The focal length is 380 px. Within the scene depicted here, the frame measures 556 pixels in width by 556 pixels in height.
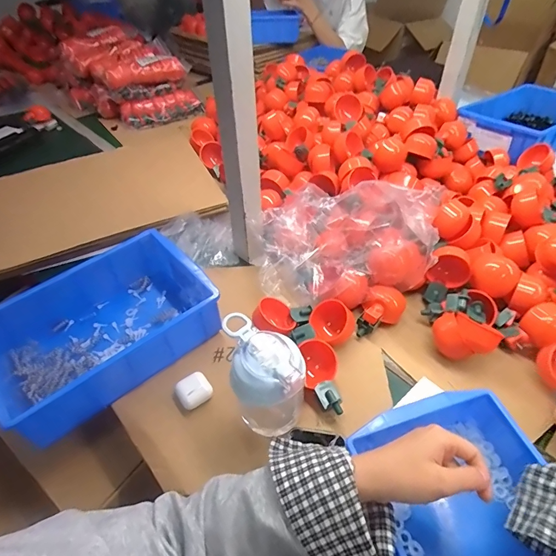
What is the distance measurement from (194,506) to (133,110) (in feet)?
3.81

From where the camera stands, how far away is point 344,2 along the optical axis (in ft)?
4.84

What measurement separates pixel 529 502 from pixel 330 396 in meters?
0.22

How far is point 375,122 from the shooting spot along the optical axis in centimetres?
87.4

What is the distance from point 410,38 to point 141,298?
2.38 meters

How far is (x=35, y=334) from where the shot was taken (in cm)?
58.4

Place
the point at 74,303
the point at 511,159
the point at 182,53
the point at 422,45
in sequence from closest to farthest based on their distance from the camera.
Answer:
the point at 74,303
the point at 511,159
the point at 182,53
the point at 422,45

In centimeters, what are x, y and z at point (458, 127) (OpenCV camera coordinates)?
(40.1, -33.3, 86.2)

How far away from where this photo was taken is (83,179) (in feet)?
3.35

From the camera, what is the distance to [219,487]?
14.76 inches

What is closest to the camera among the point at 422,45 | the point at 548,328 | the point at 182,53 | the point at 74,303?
the point at 548,328

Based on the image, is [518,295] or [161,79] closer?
[518,295]

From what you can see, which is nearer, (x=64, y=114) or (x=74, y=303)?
(x=74, y=303)

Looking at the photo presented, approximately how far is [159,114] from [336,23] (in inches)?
34.74

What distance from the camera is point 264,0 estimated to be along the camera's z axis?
5.303 ft

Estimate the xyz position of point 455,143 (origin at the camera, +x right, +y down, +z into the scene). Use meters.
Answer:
(0.395, -0.299, 0.864)

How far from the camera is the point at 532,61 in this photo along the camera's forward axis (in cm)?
187.5

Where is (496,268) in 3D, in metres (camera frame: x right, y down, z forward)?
(0.324, -0.014, 0.575)

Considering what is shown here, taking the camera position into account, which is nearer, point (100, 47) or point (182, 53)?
point (100, 47)

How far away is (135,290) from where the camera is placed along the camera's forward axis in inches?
25.43

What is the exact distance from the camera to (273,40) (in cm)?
133.1

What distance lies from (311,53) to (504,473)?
1418mm

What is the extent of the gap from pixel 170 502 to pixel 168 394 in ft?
0.53
